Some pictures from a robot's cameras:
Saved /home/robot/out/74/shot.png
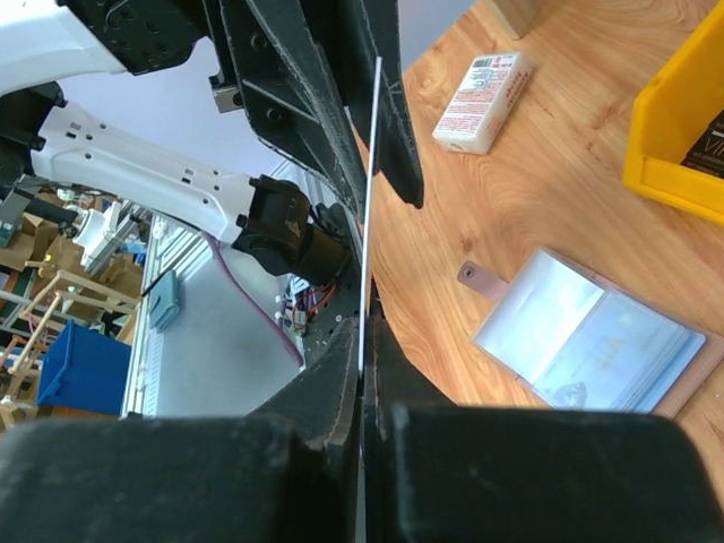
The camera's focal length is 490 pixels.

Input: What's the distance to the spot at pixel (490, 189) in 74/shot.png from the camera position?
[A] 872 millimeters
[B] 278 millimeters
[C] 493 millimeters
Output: [C] 493 millimeters
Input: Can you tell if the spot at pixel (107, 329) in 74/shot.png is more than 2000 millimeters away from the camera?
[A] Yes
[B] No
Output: [A] Yes
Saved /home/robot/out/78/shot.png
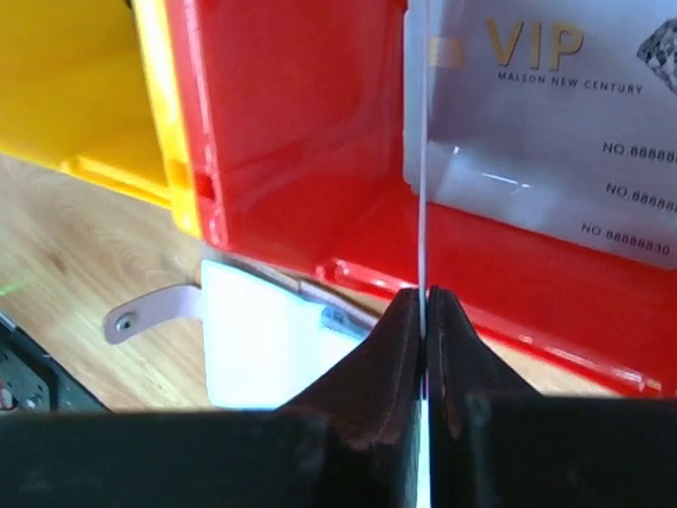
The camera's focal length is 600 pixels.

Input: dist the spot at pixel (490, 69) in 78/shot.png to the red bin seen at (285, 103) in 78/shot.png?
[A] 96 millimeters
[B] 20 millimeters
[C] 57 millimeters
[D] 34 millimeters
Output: [C] 57 millimeters
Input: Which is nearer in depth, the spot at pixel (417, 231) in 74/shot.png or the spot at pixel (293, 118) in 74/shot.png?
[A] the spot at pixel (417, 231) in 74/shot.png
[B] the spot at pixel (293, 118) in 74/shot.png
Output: [B] the spot at pixel (293, 118) in 74/shot.png
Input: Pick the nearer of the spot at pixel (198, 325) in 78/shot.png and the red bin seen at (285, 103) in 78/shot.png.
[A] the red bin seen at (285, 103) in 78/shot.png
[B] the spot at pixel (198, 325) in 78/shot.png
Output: [A] the red bin seen at (285, 103) in 78/shot.png
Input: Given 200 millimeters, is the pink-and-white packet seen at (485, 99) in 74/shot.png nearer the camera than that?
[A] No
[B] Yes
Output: [A] No
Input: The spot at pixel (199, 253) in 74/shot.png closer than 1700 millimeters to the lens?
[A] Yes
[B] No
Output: [A] Yes
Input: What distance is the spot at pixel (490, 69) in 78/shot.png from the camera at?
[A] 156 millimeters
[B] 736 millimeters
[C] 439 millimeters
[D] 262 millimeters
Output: [A] 156 millimeters
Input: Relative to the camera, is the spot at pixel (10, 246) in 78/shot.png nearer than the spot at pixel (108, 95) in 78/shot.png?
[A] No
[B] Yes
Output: [A] No
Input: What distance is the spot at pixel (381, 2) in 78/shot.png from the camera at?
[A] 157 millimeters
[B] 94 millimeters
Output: [A] 157 millimeters
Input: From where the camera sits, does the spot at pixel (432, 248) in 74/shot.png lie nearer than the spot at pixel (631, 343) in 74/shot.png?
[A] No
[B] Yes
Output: [A] No
